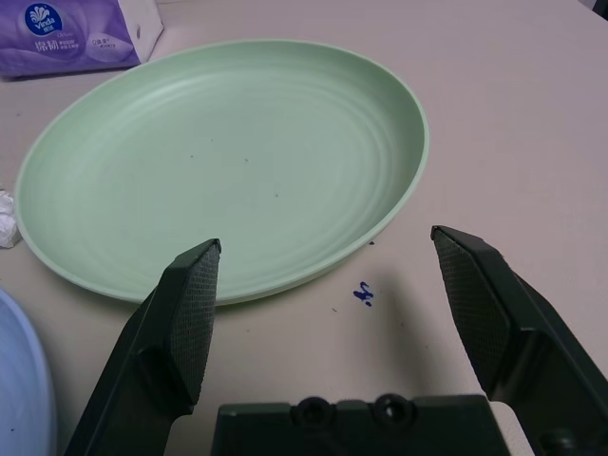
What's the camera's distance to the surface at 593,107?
Somewhere near 22.9 cm.
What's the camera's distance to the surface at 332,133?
Somewhere near 22.3 cm.
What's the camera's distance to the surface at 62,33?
Somewhere near 29.5 cm.
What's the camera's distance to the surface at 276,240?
Somewhere near 17.8 cm.
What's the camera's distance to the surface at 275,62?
Somewhere near 26.1 cm.
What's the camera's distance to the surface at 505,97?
Somewhere near 24.3 cm.
